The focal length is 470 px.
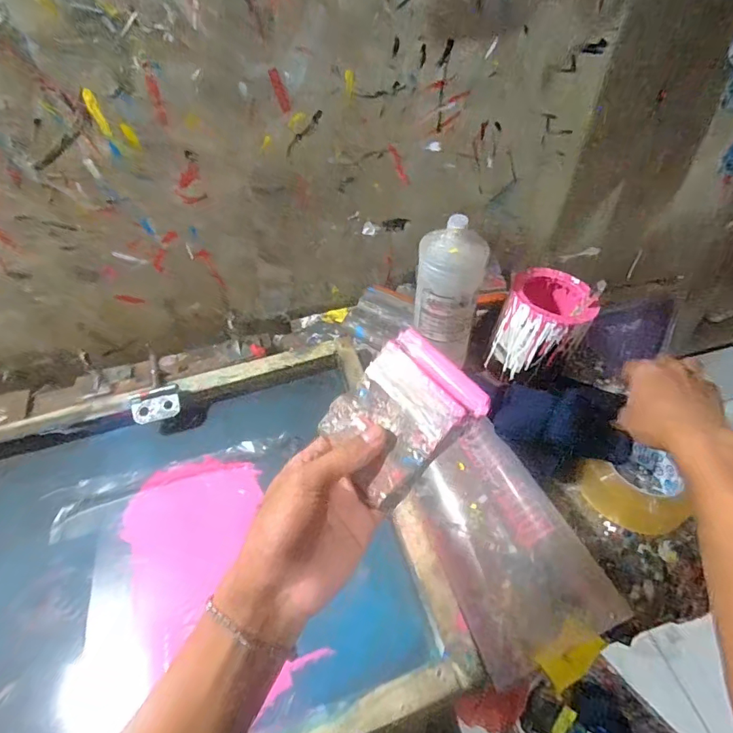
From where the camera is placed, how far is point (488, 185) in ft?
2.387

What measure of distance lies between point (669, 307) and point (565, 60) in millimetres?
641

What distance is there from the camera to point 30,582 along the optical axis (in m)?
0.540

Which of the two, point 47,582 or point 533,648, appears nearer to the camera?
point 533,648

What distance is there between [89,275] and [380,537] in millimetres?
541

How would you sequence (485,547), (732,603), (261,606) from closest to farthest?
(261,606)
(732,603)
(485,547)

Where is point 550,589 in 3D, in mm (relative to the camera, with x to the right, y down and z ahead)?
(199, 240, 509)

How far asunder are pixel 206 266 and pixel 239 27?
31.2 centimetres

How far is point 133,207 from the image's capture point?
0.612 metres

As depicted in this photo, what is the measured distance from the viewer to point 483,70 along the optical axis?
0.603 meters

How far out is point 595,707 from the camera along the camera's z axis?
84.3cm

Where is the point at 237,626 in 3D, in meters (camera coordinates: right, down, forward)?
(-0.072, 0.146, 0.266)

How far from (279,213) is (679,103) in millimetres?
629

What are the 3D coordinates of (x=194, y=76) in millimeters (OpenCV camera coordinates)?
(-188, -318, 518)

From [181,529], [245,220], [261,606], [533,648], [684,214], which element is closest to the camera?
[261,606]

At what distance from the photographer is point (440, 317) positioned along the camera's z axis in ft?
2.002

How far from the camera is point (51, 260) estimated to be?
637 mm

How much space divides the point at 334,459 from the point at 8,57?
0.519 metres

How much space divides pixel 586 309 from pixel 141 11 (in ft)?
1.940

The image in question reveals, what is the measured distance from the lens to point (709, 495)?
344mm

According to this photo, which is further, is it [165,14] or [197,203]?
[197,203]

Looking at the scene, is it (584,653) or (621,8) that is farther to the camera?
(621,8)

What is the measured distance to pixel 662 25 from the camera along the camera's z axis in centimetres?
63.0
